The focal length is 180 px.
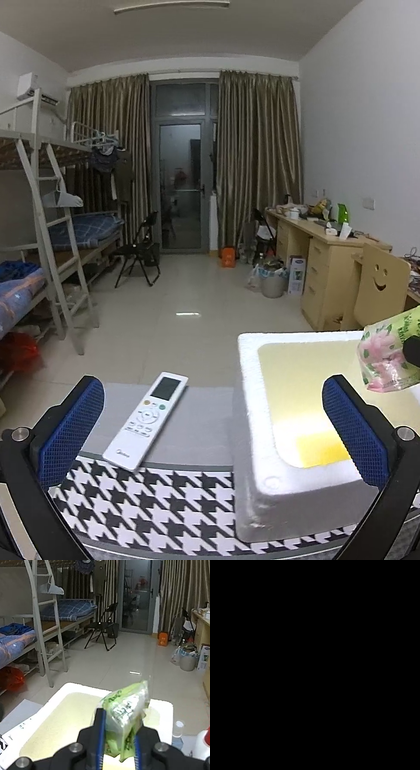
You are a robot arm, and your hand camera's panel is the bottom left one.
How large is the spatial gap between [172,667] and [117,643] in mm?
1176

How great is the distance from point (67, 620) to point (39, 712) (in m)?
2.832

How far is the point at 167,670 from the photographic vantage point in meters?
2.297

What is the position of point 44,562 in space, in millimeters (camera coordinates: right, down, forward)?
(-879, -1437, 2077)

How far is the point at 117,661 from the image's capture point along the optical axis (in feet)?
8.359

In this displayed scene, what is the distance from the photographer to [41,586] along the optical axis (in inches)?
69.93

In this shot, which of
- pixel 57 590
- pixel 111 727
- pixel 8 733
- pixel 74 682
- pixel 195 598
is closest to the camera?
pixel 111 727

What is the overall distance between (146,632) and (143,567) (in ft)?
4.751

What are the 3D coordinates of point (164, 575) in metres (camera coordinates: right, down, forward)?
(1.149, -1.777, 3.026)

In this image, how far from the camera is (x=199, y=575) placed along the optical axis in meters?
2.800

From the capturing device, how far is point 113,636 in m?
3.298

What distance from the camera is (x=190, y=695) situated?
177.2cm

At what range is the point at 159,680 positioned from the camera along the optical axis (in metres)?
2.073

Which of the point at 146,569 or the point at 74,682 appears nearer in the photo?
the point at 74,682

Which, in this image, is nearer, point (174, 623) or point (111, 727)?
point (111, 727)

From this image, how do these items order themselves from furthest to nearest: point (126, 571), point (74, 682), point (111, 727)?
point (126, 571)
point (74, 682)
point (111, 727)

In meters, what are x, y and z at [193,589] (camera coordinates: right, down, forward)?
(1.732, -1.515, 2.964)

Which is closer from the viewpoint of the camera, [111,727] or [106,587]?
[111,727]

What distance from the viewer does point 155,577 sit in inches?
128.21

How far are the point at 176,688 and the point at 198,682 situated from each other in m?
0.390

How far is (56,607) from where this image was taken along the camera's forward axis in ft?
6.267

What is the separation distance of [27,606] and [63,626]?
0.947 meters

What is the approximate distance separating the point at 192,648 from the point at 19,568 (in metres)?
3.034
